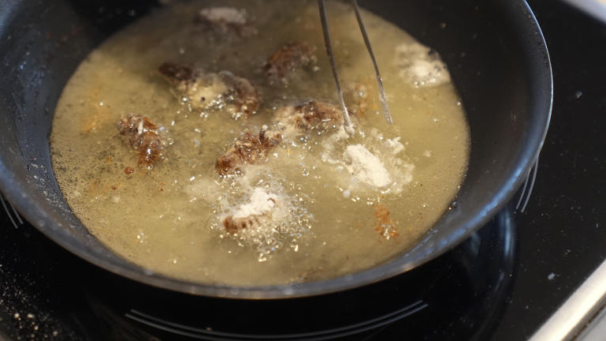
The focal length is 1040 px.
Not the length, the width: how wide is the browned fried piece at (212, 88)? Measure in meters. Just the number. 0.020
How much does the browned fried piece at (212, 88) measure along its longest side? Measure in meters. Just the number. 0.053
What distance separates the metal tongs at (329, 43) from the camera? Measure in meters. Just the number. 0.519
how far away is the browned fried piece at (212, 88) from the camera in this shot
Measure in meters. Just the number. 0.527
